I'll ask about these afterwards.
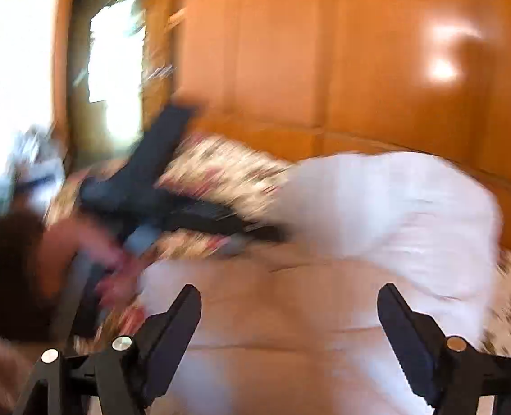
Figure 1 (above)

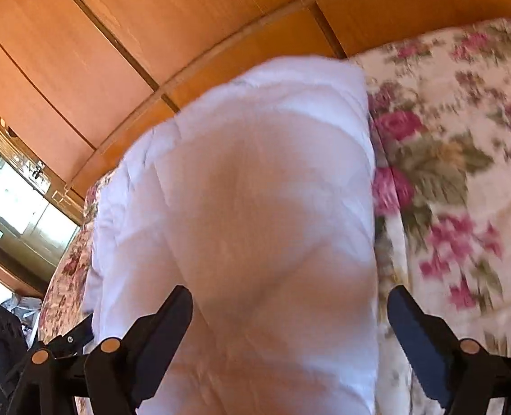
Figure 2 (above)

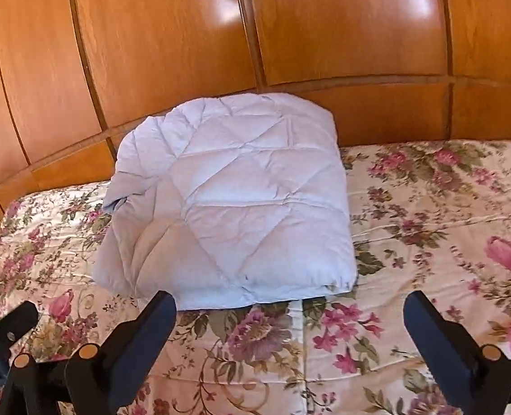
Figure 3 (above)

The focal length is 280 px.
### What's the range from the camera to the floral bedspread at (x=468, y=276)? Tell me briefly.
It's 21.7 cm away.

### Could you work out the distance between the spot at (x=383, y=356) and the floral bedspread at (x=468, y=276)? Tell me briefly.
13.1 cm or so.

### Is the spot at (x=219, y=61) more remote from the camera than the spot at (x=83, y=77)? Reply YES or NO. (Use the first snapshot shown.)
NO.

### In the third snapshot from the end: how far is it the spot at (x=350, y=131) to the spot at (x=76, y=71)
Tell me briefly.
~352.5 cm

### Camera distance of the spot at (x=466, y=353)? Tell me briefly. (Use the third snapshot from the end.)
I'd estimate 5.7 cm.

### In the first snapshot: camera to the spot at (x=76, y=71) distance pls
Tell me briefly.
I'd estimate 262.8 cm.

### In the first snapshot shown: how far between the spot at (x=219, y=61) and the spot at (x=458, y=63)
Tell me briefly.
Looks like 78.0 cm.

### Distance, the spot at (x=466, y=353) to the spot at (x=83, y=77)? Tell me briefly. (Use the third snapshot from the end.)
Around 380.4 cm, point to point.

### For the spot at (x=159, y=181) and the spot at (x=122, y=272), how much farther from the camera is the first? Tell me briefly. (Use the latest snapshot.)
The spot at (x=159, y=181) sits 5.6 cm further back.

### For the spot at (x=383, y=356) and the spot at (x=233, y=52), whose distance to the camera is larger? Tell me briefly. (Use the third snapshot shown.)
The spot at (x=233, y=52) is deeper.

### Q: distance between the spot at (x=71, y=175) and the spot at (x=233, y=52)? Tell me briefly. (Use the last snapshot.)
Around 57.7 cm.

